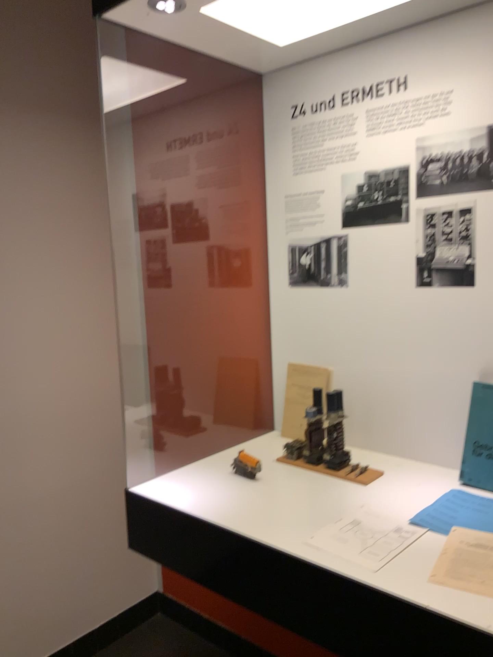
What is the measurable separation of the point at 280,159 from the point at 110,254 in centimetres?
79

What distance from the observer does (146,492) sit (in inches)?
50.7

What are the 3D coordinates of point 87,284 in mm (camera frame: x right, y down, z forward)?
(-578, -133, 2014)

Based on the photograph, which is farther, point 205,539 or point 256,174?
point 256,174

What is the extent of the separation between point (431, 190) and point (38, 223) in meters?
1.25

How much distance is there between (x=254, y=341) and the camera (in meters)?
1.82

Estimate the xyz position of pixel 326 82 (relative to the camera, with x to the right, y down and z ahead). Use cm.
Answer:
(22, -65, 149)

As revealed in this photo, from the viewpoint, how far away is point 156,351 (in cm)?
215

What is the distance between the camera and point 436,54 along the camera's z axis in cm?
129

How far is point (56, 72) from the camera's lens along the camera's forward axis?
1.89 metres

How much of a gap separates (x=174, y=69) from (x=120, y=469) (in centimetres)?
151

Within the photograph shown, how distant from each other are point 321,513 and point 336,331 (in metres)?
0.56

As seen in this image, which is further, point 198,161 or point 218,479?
point 198,161

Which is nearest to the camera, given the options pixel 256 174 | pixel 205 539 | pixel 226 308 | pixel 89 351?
pixel 205 539

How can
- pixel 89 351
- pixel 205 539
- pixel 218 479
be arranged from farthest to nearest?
pixel 89 351 → pixel 218 479 → pixel 205 539

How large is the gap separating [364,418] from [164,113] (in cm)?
128

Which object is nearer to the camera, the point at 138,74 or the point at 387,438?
the point at 387,438

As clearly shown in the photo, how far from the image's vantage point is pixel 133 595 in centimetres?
223

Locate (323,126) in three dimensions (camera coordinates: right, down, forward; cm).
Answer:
(21, -54, 151)

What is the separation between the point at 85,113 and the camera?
1982mm

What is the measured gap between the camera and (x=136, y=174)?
6.87ft

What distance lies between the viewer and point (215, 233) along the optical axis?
1874 mm

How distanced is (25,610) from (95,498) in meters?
0.42
